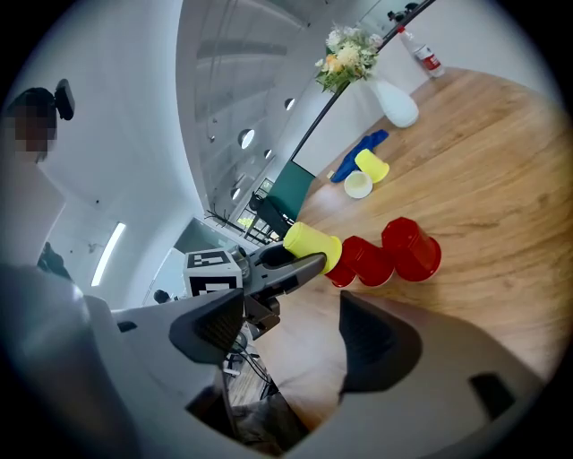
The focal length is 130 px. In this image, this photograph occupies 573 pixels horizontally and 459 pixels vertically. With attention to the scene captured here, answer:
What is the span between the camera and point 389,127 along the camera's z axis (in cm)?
36.8

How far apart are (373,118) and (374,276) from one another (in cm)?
70.0

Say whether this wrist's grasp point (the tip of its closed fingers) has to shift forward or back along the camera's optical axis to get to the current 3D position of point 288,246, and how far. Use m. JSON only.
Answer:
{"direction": "forward", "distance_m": 0.101}

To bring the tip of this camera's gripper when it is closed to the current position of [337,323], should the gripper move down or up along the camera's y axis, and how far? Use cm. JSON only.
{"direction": "down", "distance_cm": 13.2}

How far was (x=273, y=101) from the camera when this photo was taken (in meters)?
4.216

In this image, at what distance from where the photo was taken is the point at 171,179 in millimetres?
2109

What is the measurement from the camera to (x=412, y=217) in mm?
191

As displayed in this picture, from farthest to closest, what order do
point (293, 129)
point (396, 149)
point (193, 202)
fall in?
1. point (293, 129)
2. point (193, 202)
3. point (396, 149)

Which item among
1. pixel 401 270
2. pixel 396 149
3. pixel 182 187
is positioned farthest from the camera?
pixel 182 187

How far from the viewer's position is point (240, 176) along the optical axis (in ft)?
17.588

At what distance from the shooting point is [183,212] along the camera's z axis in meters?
2.652

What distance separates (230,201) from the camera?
509.3cm

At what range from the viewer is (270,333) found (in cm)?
37.5

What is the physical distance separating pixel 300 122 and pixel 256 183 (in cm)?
316.7

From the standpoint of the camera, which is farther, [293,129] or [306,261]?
[293,129]

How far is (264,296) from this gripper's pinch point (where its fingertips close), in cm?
7.2

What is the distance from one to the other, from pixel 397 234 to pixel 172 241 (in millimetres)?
3474

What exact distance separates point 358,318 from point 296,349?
0.302 metres

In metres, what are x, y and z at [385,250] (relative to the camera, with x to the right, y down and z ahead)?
(0.121, 0.031, 0.146)

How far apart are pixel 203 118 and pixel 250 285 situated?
3629 mm

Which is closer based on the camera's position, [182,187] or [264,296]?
[264,296]

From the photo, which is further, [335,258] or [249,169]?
[249,169]

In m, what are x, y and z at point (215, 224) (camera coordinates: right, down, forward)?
(-1.725, -0.031, 2.983)

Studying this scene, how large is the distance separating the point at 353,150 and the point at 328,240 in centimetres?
54.7

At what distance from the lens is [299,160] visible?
86.3 cm

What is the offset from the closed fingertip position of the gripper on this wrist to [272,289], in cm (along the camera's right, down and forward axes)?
(-1.3, 2.9, 5.8)

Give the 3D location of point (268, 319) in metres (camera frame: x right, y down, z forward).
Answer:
(-0.031, 0.144, 0.182)
